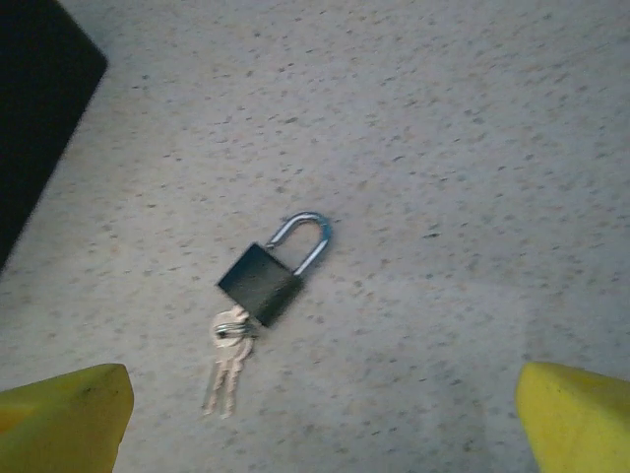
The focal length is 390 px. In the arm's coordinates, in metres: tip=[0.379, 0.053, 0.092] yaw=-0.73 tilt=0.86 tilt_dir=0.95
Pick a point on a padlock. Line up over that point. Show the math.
Padlock: at (261, 282)
Spot straight below the gripper: (344, 391)
Gap right in the image ~ -0.036 m
Gap up in the image ~ 0.047 m
Image right, in the arm's axes = (cos(yaw), sin(yaw)) = (cos(-0.73), sin(-0.73)) = (0.745, -0.667)
Image up, in the arm's axes = (-sin(yaw), cos(yaw)) = (0.667, 0.745)
Move = gap right * image right + gap up * image up = -0.036 * (0.745, -0.667) + 0.047 * (0.667, 0.745) = (0.005, 0.059) m
New position = tip + move = (0.379, 0.053) + (0.005, 0.059) = (0.384, 0.112) m
Distance to move = sqrt(0.005**2 + 0.059**2) = 0.059 m
Lined up to begin with (within 0.02 m)? 0.059 >= 0.02, so no
